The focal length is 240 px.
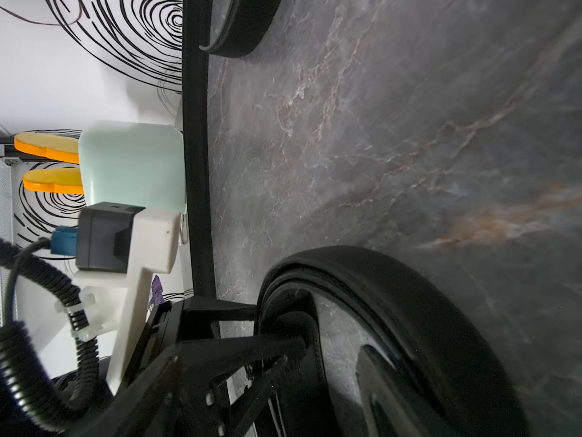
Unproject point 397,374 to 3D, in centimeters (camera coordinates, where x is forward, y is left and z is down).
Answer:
(7.9, -3.3, 4.6)

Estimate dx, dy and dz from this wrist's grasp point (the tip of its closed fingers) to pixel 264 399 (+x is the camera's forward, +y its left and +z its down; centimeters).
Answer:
(6.5, 1.2, 6.0)

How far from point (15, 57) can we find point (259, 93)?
0.482 m

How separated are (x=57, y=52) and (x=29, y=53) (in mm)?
43

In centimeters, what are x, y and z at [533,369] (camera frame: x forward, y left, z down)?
(9.8, -9.0, 5.2)

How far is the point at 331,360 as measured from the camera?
0.185 metres

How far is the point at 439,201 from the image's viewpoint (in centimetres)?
11.0

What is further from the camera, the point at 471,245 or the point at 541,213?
the point at 471,245

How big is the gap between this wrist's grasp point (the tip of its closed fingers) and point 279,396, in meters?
0.117

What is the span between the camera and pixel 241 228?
0.938 ft

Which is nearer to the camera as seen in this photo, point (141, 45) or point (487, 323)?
point (487, 323)

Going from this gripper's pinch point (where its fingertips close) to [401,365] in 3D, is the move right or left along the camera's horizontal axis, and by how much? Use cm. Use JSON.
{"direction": "right", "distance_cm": 4.5}

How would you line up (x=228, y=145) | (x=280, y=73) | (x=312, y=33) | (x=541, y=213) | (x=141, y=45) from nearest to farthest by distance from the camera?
(x=541, y=213)
(x=312, y=33)
(x=280, y=73)
(x=228, y=145)
(x=141, y=45)

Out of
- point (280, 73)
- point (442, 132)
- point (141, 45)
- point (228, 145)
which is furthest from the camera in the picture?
point (141, 45)

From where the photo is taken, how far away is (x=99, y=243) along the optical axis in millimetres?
141

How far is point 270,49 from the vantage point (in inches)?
8.03

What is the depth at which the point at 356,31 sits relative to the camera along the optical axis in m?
0.133

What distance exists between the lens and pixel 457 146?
10.0 cm

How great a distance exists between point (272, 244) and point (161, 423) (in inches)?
6.14

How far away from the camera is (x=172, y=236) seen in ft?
0.489

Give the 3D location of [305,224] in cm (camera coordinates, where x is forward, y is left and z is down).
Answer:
(18.6, -1.0, 0.4)

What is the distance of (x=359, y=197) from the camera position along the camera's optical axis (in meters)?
0.143

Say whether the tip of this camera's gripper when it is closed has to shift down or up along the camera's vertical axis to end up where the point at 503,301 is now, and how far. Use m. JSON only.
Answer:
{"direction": "up", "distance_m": 0.020}

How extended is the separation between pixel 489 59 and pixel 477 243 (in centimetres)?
6.2

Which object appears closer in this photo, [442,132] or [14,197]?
[442,132]

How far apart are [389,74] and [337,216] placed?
3.01 inches
